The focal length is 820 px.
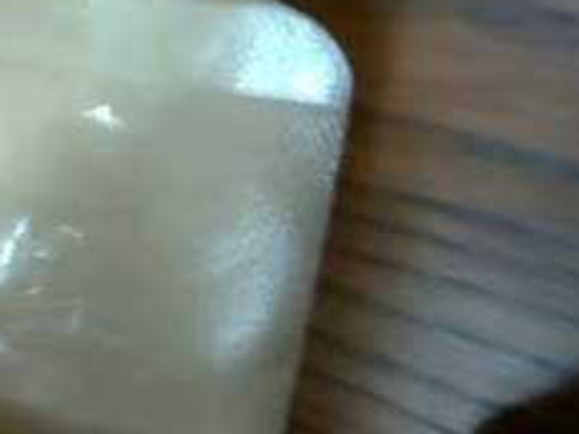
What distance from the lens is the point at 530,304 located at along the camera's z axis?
0.296ft

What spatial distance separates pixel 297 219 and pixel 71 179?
1.17 inches

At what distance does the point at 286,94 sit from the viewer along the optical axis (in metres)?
0.09

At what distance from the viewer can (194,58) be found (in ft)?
0.31

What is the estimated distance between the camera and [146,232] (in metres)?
0.10

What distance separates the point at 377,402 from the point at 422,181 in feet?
0.10

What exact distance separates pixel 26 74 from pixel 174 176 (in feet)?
0.08

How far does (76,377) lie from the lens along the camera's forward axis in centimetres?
11.4

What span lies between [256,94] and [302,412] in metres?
0.04

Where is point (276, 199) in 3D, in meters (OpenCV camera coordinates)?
(-0.002, -0.002, 0.097)

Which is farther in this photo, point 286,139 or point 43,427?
point 43,427

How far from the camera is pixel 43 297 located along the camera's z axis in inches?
4.32

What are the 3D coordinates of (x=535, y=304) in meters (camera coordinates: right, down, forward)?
(0.024, 0.009, 0.090)

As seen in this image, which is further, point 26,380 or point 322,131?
point 26,380

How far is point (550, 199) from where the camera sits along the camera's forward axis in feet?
0.28

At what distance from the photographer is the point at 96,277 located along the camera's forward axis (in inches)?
4.20

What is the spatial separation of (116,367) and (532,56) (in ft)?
0.22

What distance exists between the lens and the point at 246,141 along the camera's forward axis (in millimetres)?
95

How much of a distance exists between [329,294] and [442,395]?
1.7cm

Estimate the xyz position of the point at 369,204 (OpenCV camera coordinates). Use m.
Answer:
(0.008, -0.001, 0.093)

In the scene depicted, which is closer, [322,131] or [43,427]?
[322,131]
